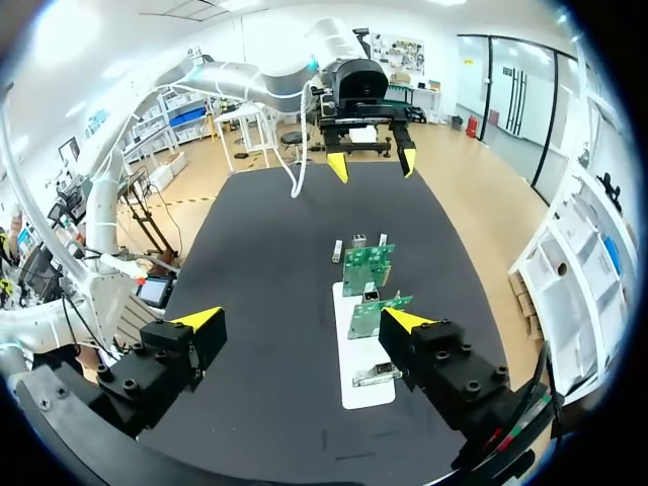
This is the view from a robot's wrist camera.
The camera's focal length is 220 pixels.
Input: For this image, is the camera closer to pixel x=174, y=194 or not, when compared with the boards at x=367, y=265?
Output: no
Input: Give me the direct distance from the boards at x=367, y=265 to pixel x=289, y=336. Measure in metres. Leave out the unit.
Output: 0.18
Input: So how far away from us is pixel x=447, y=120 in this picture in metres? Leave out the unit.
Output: 3.62
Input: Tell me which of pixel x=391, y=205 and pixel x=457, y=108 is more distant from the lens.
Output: pixel x=457, y=108
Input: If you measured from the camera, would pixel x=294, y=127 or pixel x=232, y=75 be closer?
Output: pixel x=232, y=75
